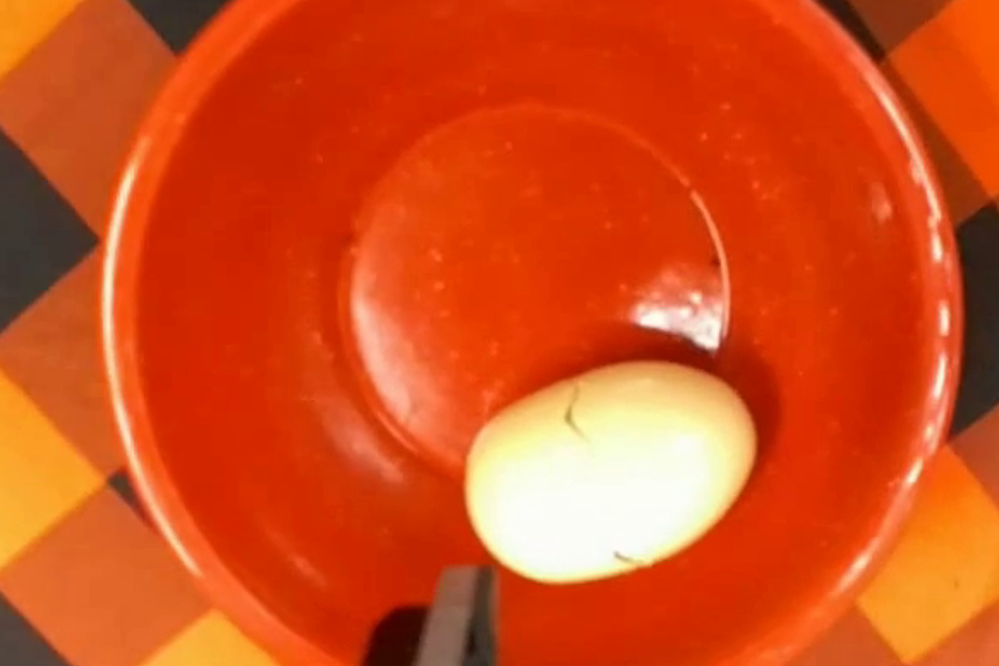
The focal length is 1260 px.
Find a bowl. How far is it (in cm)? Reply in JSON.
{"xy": [529, 24], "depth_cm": 25.4}
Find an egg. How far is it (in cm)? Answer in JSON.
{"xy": [610, 472], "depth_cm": 26.1}
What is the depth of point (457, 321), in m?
0.290
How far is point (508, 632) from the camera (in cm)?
28.1
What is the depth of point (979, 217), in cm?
28.4
